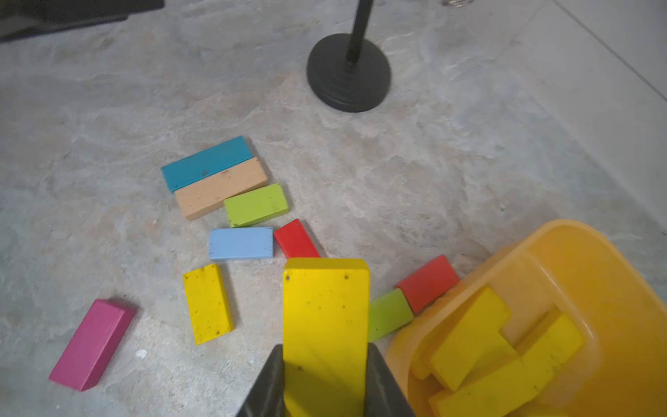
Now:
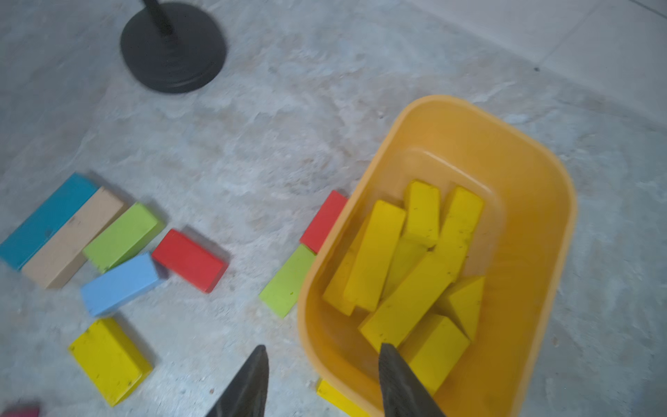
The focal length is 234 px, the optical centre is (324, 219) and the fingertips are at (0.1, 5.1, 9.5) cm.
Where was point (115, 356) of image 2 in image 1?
[214, 302]
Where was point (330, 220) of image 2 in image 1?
[431, 280]
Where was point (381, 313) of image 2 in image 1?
[459, 396]
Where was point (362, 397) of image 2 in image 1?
out of view
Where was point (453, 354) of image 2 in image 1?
out of view
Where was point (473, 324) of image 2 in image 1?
out of view
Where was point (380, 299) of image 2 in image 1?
[463, 382]
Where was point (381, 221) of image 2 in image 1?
[485, 309]
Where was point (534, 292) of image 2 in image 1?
out of view
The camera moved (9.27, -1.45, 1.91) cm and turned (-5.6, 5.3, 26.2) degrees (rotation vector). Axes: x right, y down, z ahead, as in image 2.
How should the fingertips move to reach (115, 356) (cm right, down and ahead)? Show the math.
Same point in image 1: (214, 302)
Lens distortion: small
Corrected for the turn = (214, 302) rotated by (5.6, -5.3, -26.2) degrees = (236, 325)
Shift in x = 236 − 115 = 121 px
Pixels from centre = 236 − 324 = -88 px
Depth = (focal length × move right − pixels from centre × move ahead) ÷ shift = (234 × 9.27 − (-88) × 1.91) ÷ 121 = (2169.18 − (-168.08)) ÷ 121 = 2337.26 ÷ 121 = 19.3 cm
Right of the camera ≈ -17.3 cm
Down from the camera ≈ 10.5 cm
Offset = (right, down, depth) − fingertips = (-17.3, 10.5, 19.3) − (0.1, 5.1, 9.5) = (-17.4, 5.4, 9.8) cm
Would the fingertips close on that exact spot? no
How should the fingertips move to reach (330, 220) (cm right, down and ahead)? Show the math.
Same point in image 1: (431, 280)
Lens distortion: small
Corrected for the turn = (431, 280) rotated by (5.6, -5.3, -26.2) degrees = (415, 209)
Shift in x = 415 − 330 = 85 px
Pixels from centre = 415 − 324 = 91 px
Depth = (focal length × move right − pixels from centre × move ahead) ÷ shift = (234 × 9.27 − 91 × 1.91) ÷ 85 = (2169.18 − 173.81) ÷ 85 = 1995.37 ÷ 85 = 23.5 cm
Right of the camera = (x − centre x) × depth ÷ focal length = (330 − 324) × 23.5 ÷ 234 = 0.6 cm
Down from the camera = (y − centre y) × depth ÷ focal length = (220 − 219) × 23.5 ÷ 234 = 0.1 cm
Offset = (right, down, depth) − fingertips = (0.6, 0.1, 23.5) − (0.1, 5.1, 9.5) = (0.5, -5.0, 14.0) cm
Would the fingertips close on that exact spot? no
